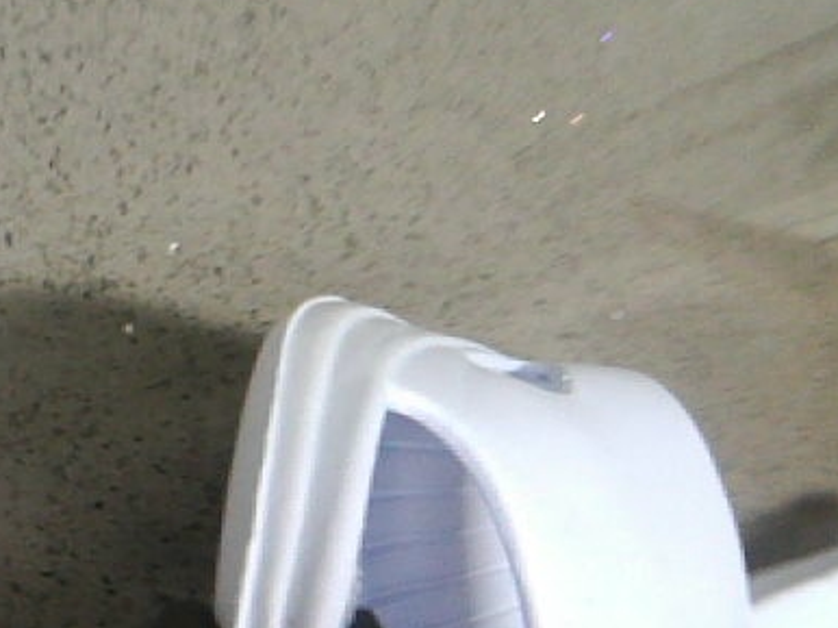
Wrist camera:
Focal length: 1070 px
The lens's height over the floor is 185 mm.
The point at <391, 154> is 0 mm above the floor.
